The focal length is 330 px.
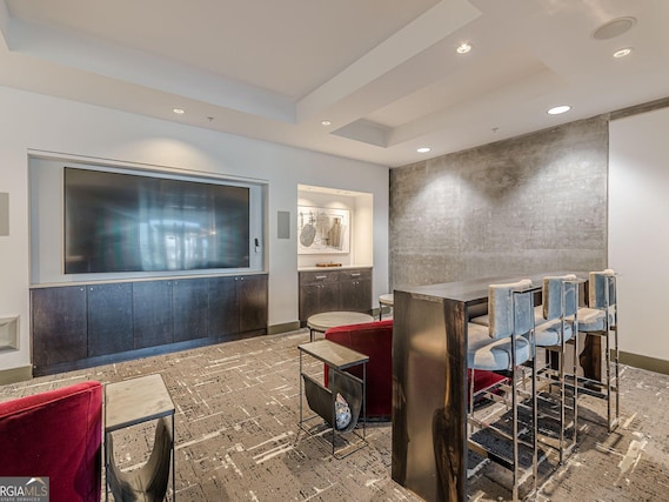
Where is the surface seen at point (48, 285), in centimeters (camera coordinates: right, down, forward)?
(-298, 36, 362)

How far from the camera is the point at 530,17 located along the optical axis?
2093 millimetres

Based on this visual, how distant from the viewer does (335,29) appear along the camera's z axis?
271cm

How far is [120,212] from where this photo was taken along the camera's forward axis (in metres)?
4.06

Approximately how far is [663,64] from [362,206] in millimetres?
4491

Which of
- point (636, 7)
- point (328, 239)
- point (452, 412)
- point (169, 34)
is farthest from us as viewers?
point (328, 239)

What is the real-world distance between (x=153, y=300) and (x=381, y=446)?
3.26 metres

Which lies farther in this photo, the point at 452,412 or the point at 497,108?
the point at 497,108

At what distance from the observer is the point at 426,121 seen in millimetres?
4489

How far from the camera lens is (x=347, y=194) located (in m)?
6.26

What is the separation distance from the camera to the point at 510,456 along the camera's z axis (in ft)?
6.96

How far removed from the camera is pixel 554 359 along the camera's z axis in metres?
3.02

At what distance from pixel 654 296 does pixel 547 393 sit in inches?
66.6

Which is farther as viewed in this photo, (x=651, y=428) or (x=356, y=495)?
(x=651, y=428)

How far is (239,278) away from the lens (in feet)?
15.7

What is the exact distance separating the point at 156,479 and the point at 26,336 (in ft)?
9.33

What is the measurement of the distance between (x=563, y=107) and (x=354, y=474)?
4.04 meters

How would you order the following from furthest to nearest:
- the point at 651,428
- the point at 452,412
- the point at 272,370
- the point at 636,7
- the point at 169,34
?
the point at 272,370 > the point at 169,34 > the point at 651,428 > the point at 636,7 > the point at 452,412

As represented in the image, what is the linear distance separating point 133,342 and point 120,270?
865 millimetres

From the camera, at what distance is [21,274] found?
135 inches

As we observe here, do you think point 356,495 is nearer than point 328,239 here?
Yes

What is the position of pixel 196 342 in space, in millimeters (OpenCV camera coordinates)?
(-1812, 1217, 4480)

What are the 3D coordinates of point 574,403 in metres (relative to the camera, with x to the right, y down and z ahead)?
(1.65, 1.05, 2.19)
